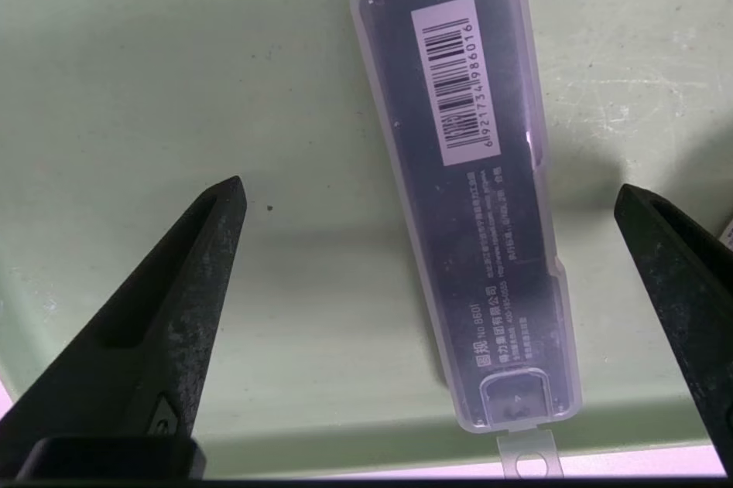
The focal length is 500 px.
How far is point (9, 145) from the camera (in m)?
0.131
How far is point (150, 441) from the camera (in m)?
0.061
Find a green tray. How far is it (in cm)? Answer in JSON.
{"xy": [131, 67], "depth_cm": 12.2}
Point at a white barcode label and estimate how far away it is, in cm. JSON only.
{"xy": [447, 29], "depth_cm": 10.3}
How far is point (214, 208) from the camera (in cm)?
10.6
